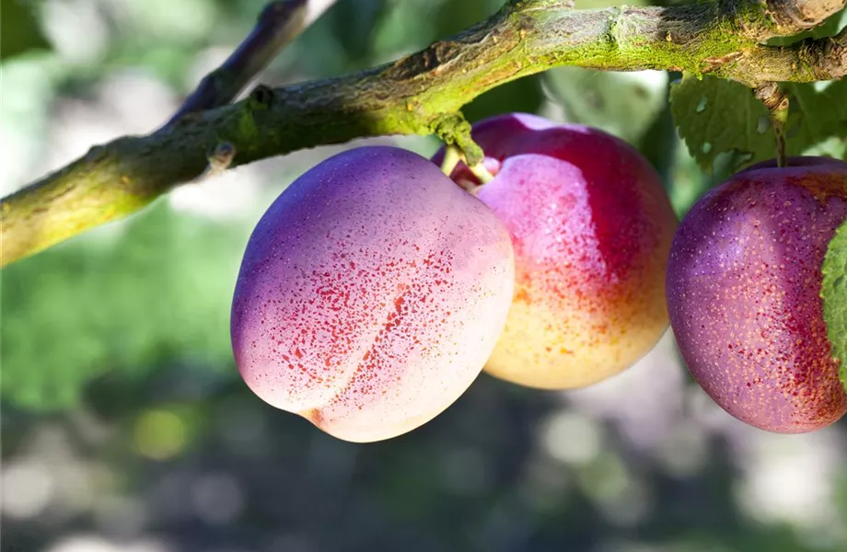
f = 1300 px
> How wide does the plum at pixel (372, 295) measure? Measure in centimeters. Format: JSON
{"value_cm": 4.4}
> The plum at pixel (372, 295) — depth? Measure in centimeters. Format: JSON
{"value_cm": 21.3}
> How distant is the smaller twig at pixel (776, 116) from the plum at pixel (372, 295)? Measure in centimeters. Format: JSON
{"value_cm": 7.2}
